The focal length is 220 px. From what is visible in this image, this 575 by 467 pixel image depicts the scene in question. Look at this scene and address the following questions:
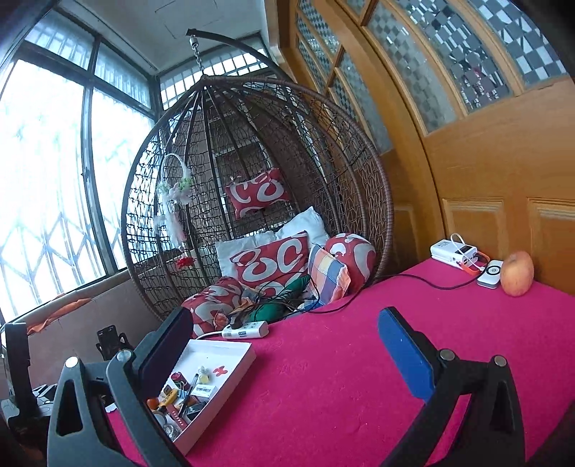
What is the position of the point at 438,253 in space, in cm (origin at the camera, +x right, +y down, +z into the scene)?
(44.0, 3.1, 52.6)

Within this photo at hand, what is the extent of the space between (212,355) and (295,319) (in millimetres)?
245

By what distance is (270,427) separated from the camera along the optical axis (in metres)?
0.252

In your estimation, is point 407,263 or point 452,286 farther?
point 407,263

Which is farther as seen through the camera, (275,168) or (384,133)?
(275,168)

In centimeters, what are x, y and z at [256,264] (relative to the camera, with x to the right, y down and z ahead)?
(-13.4, 10.2, 101.5)

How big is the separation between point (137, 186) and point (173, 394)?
2.521ft

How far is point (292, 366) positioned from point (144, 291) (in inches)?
22.90

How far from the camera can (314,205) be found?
112.8cm

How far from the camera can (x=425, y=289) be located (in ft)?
1.469

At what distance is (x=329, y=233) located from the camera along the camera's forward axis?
1074mm

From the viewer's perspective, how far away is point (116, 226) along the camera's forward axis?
1.003 meters

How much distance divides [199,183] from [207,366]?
913 mm

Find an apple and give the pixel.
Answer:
(518,272)

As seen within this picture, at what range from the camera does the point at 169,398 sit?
33.4 centimetres

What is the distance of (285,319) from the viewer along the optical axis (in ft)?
1.950

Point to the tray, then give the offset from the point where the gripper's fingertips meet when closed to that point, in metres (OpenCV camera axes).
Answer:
(230, 380), offset (-0.106, 0.226, 0.226)

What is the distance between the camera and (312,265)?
0.852 m

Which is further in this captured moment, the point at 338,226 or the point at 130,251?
the point at 338,226
